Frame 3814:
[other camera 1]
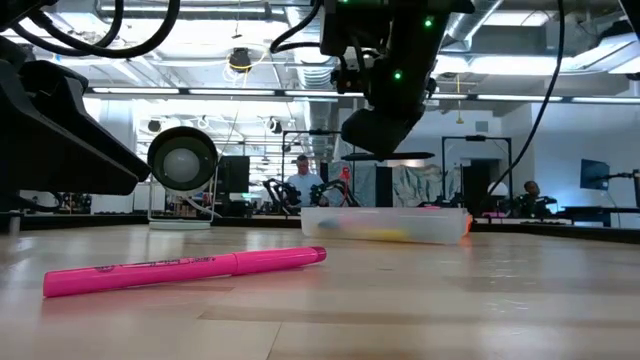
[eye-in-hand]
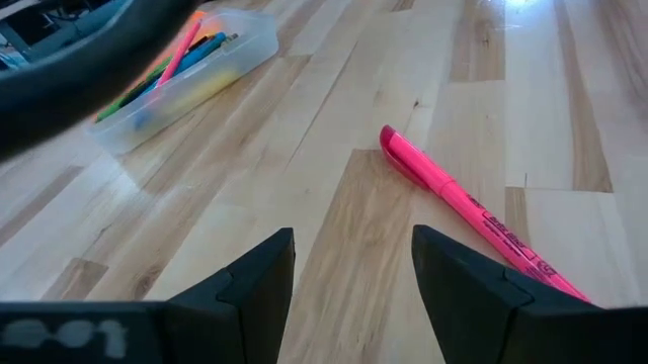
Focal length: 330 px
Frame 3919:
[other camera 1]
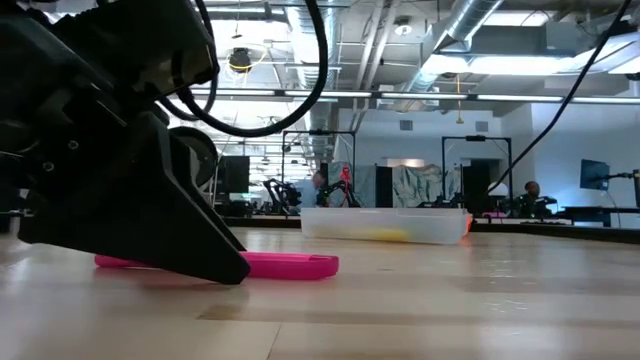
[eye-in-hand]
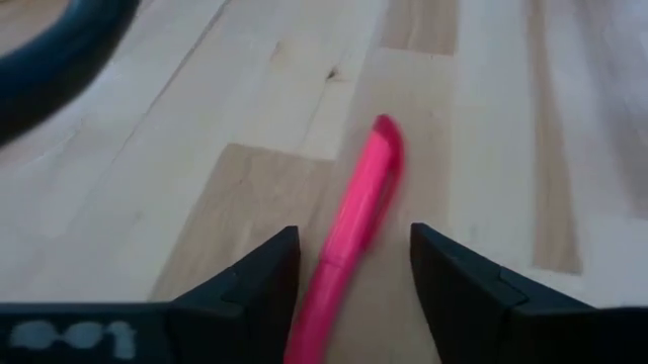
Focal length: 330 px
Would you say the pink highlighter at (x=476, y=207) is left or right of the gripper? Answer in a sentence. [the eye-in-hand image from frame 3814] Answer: Horizontally, the pink highlighter at (x=476, y=207) is offset from the gripper to the right.
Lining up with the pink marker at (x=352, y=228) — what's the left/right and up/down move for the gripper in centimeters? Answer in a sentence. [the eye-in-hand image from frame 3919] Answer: Aligning the claw with the pink marker at (x=352, y=228) in the tool frame takes 0.1 cm to the left and 0.6 cm up.
